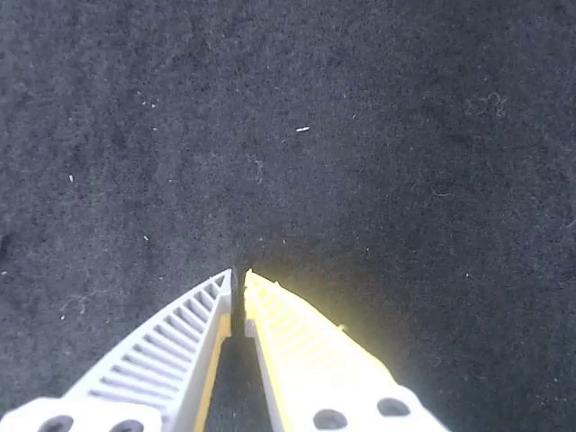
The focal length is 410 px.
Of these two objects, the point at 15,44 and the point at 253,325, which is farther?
the point at 15,44

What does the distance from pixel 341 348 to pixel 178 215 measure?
7.3 centimetres

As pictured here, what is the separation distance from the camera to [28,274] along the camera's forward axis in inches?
5.29

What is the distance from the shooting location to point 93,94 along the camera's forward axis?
0.14 m

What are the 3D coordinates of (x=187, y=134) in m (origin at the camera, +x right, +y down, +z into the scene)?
(-0.031, -0.026, 0.141)

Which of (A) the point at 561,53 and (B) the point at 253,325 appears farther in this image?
(A) the point at 561,53

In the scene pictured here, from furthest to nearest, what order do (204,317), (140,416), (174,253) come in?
(174,253) > (204,317) > (140,416)

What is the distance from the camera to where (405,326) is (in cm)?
14.0

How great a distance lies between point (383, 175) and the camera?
143 mm

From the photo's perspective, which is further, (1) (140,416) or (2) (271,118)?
(2) (271,118)

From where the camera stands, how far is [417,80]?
0.483 ft

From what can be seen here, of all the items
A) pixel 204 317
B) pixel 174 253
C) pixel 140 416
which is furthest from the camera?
pixel 174 253

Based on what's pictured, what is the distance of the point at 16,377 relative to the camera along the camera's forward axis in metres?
0.13

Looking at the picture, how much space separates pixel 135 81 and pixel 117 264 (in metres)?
0.06

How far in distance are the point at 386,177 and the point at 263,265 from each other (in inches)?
2.08

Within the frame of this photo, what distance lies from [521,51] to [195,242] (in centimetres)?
13.6

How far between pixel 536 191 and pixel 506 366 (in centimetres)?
6.2

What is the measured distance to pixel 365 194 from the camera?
142mm

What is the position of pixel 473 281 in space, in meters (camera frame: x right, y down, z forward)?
(0.068, 0.024, 0.141)

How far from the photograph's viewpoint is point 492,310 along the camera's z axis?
0.463ft

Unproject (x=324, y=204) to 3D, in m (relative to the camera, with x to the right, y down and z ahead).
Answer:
(0.016, -0.002, 0.141)

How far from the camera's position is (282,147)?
142 millimetres

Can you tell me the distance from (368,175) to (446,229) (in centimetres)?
3.3
